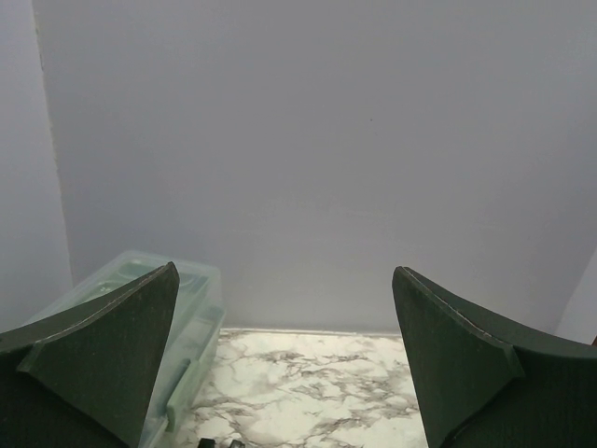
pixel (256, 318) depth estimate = 33.4 in
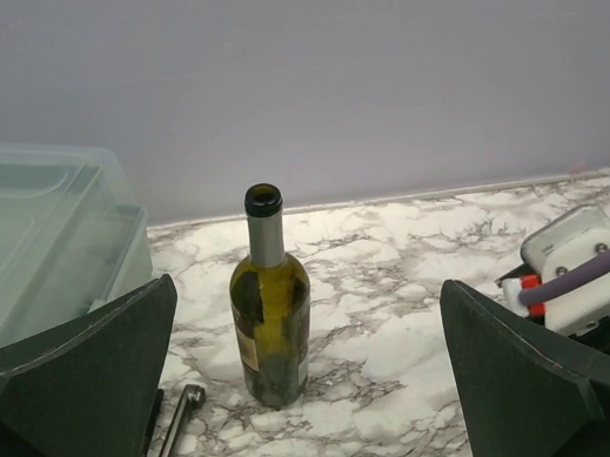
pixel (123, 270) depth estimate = 20.9 in
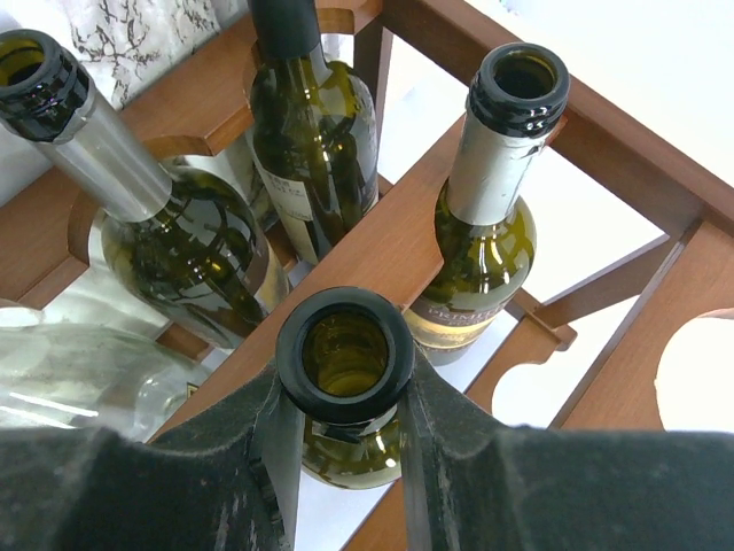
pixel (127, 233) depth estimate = 7.7 in
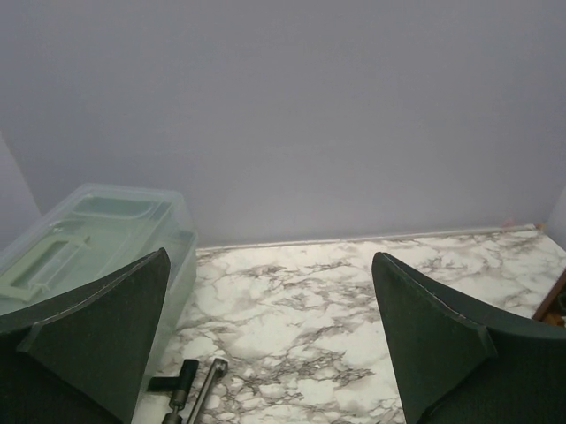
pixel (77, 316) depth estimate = 3.3 in
